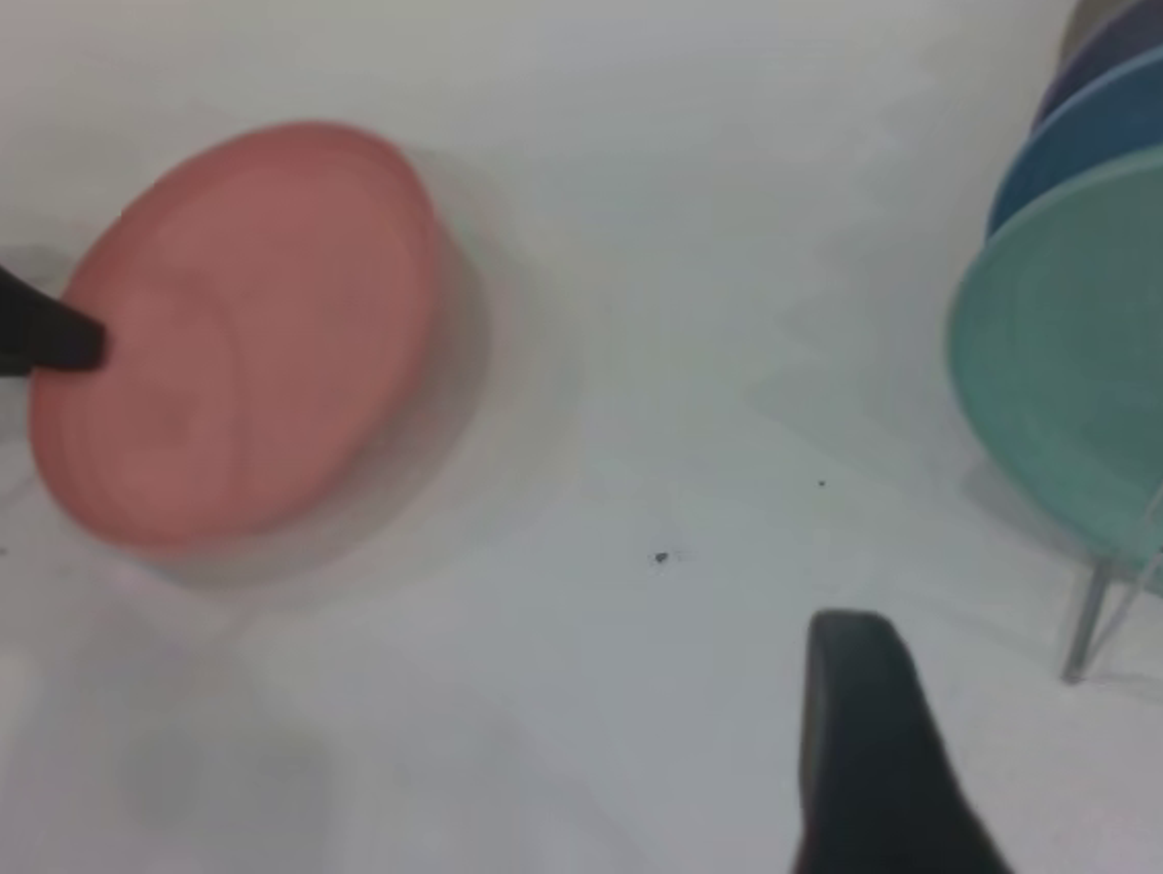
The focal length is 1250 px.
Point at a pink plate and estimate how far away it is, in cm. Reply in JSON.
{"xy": [259, 288], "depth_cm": 58.0}
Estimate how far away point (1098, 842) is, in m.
0.38
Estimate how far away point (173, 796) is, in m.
0.46
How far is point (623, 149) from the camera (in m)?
0.59
